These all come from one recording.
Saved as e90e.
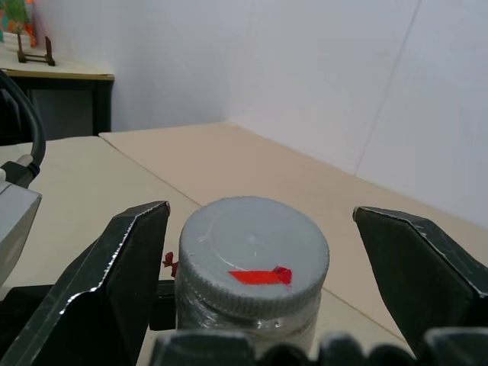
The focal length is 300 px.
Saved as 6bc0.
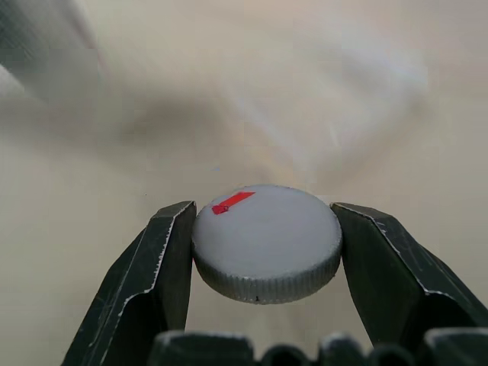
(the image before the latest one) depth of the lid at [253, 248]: 3 in
